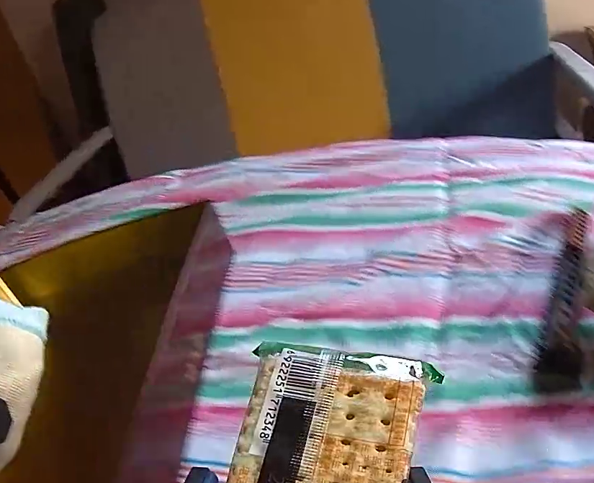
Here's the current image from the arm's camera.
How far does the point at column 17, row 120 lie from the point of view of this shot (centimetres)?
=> 133.9 centimetres
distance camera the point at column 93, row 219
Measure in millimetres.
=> 542 millimetres
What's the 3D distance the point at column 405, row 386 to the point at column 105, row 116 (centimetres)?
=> 129.6 centimetres
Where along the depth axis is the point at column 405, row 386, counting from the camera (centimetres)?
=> 11.6 centimetres
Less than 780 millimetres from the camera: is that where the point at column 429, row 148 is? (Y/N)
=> Y
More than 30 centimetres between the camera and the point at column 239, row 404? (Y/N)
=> N
